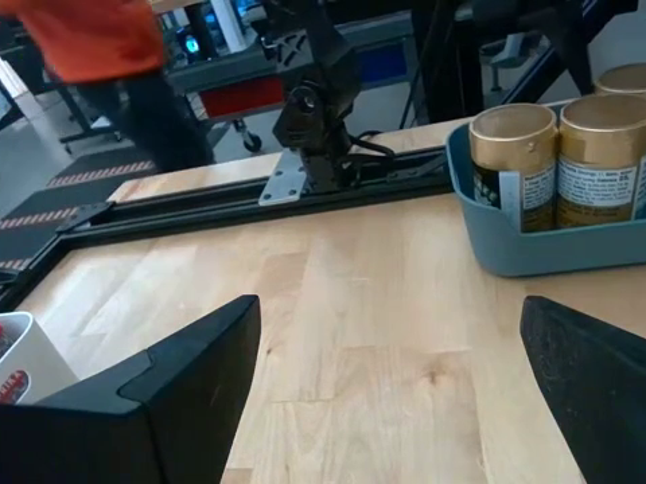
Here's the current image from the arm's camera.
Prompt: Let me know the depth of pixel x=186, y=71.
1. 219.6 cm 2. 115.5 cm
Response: 1.

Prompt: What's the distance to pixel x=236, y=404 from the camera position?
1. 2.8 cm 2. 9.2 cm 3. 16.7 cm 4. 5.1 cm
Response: 2.

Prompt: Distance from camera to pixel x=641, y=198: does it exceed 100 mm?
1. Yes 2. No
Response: 1.

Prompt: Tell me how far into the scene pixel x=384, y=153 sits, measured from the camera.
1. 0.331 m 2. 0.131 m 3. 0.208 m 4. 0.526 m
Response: 4.

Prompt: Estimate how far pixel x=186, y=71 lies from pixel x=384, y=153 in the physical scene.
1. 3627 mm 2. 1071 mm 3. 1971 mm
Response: 3.

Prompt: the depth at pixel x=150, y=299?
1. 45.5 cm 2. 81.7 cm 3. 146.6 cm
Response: 1.

